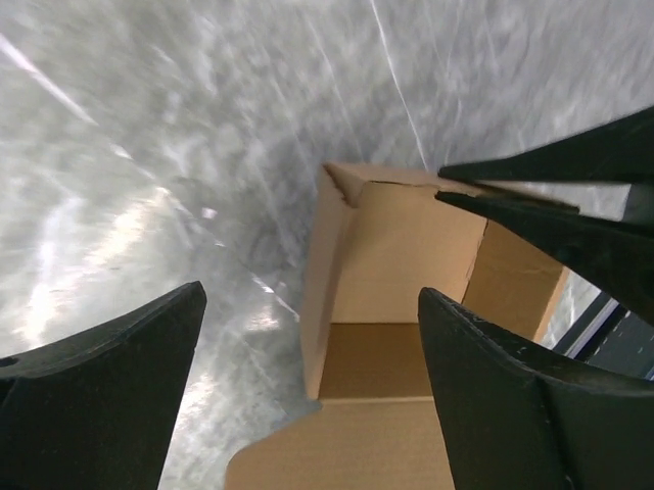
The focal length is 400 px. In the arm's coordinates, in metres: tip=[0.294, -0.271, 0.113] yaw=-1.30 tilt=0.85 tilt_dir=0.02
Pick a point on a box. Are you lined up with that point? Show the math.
Box: pixel (384, 240)
Going straight down, the gripper lands at: (273, 265)
Offset right in the image ≈ 0.063 m
Offset up in the image ≈ 0.016 m
Image right, in the arm's axes = (cos(yaw), sin(yaw)) = (cos(-1.30), sin(-1.30)) = (0.267, -0.964)
Image up, in the arm's axes = (-sin(yaw), cos(yaw)) = (0.964, 0.267)
Move = offset right * image right + offset up * image up = 0.063 * (0.267, -0.964) + 0.016 * (0.964, 0.267) = (0.032, -0.056) m
New position = tip + move = (0.294, -0.271) + (0.032, -0.056) = (0.326, -0.327) m
Length of the move = sqrt(0.032^2 + (-0.056)^2) = 0.064 m
Lined up (within 0.02 m)? 0.064 >= 0.02, so no
